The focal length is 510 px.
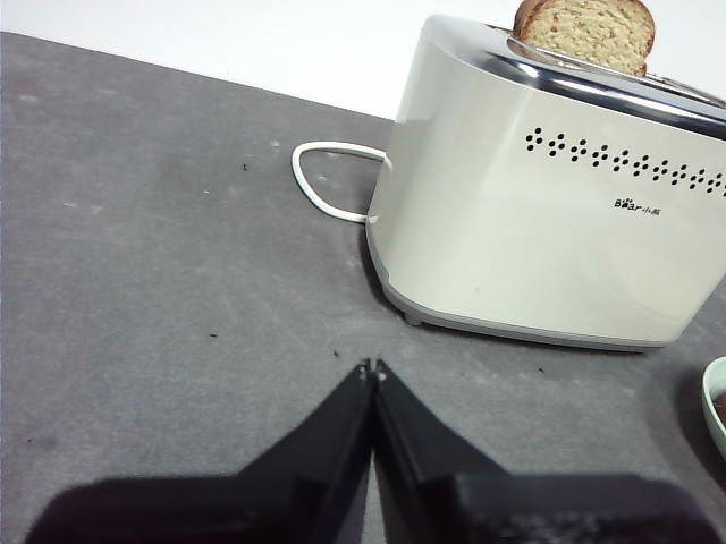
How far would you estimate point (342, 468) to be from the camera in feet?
0.278

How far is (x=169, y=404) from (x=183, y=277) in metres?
0.106

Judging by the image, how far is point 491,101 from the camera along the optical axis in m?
0.271

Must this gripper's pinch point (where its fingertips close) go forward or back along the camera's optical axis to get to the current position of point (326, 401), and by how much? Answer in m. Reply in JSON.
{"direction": "back", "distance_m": 0.028}

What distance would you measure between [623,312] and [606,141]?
0.134 m

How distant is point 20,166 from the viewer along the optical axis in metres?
0.396

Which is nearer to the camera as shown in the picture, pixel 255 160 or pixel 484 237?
pixel 484 237

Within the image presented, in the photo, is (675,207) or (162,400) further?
(675,207)

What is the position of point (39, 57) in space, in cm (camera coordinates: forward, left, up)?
(59.9, 38.6, 25.1)

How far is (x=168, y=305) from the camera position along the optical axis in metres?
0.313

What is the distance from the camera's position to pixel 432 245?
32.1 cm

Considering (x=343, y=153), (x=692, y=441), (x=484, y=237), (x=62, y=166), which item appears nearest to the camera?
(x=484, y=237)

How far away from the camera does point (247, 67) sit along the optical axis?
71.9 centimetres

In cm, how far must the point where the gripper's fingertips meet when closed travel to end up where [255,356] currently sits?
17.9

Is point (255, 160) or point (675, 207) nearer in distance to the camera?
point (675, 207)

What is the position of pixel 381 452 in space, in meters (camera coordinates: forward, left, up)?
(0.106, -0.002, -0.037)

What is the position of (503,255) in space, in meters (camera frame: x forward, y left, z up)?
(0.318, -0.081, 0.011)

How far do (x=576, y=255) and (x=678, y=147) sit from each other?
0.081 metres

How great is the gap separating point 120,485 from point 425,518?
0.038 meters

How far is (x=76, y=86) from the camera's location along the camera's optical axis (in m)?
0.555

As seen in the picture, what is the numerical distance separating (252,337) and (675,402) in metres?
0.298

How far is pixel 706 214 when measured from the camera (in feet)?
1.042

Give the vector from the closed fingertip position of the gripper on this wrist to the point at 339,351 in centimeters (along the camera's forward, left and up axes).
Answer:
(18.5, 1.9, -2.2)

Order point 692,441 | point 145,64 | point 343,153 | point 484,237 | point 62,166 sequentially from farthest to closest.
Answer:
point 145,64, point 343,153, point 62,166, point 692,441, point 484,237

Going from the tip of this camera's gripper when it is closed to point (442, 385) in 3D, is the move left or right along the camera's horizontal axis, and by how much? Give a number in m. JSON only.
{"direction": "right", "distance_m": 0.044}

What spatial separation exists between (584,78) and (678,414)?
0.789ft

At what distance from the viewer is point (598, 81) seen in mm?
272
